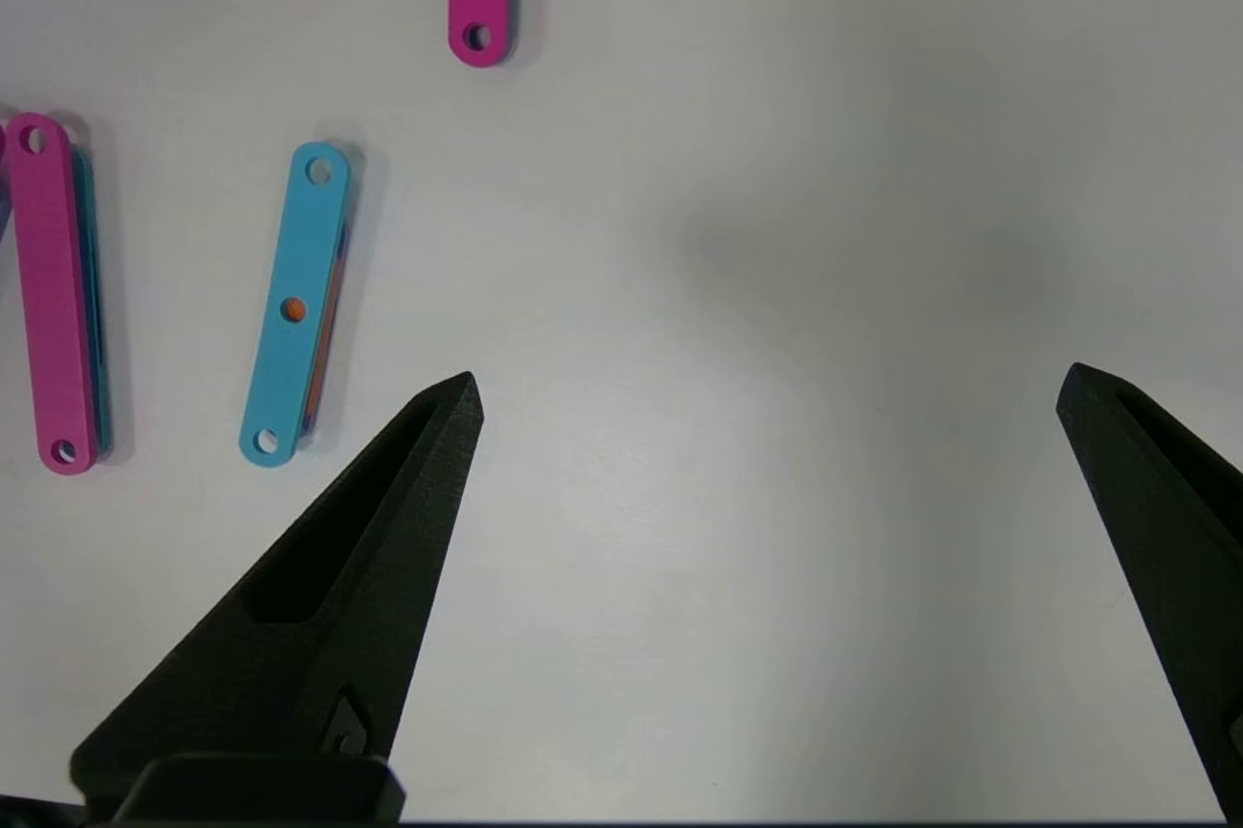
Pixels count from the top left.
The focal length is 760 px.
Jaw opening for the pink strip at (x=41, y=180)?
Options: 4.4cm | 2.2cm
2.2cm
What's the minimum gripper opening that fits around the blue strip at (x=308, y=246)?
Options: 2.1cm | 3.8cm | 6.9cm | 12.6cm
2.1cm
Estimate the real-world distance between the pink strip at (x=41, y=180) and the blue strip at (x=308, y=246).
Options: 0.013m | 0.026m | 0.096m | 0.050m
0.096m
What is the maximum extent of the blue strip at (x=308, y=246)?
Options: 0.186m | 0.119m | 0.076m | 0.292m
0.119m
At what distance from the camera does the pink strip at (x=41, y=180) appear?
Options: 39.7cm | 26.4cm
26.4cm
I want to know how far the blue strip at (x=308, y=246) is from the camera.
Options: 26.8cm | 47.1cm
26.8cm
